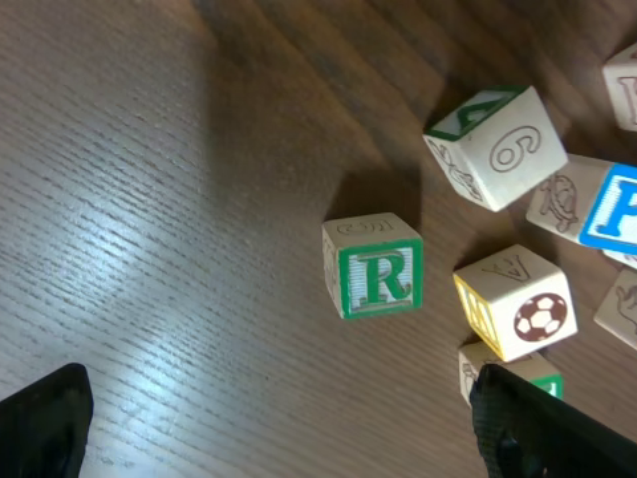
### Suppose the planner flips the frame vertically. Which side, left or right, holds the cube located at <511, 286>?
right

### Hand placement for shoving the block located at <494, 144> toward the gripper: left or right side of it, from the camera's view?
right

